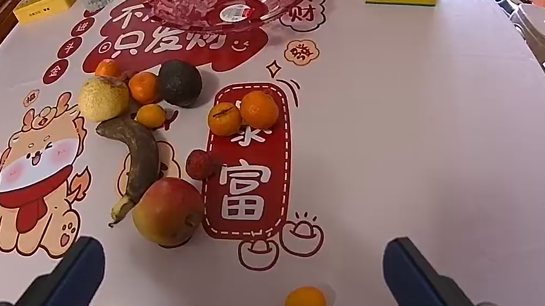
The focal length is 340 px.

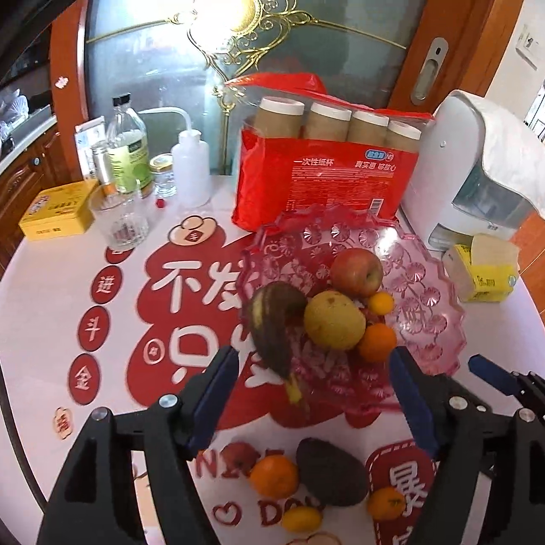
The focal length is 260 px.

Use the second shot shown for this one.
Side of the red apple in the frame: right.
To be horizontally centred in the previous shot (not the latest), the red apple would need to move right.
